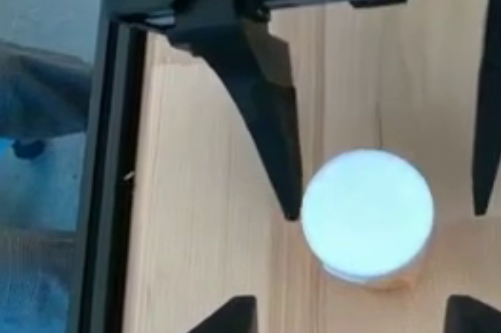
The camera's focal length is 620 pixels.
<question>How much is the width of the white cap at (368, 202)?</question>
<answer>around 4.6 cm</answer>
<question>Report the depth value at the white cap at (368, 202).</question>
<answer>around 21.4 cm</answer>
